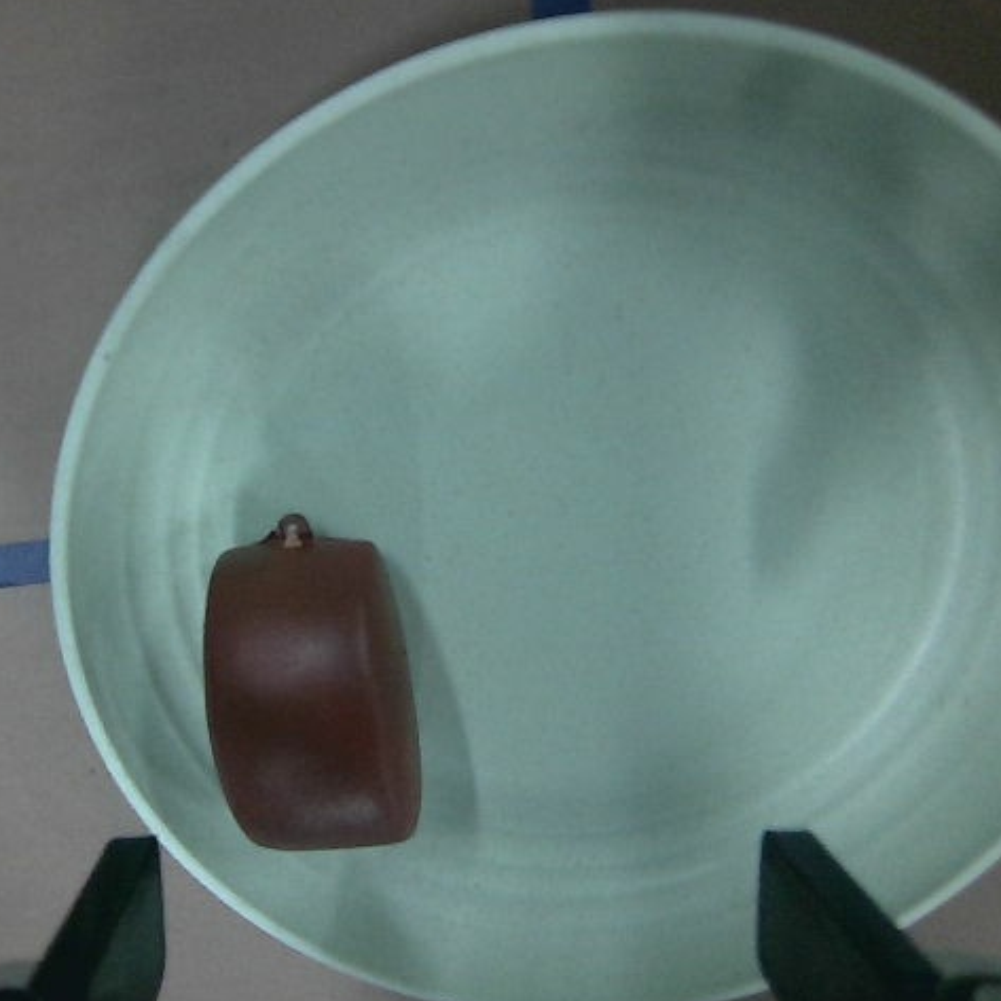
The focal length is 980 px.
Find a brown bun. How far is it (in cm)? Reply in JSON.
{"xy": [314, 695], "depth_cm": 16.9}
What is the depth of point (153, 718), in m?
0.198
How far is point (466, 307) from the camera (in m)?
0.180
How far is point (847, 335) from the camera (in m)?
0.178
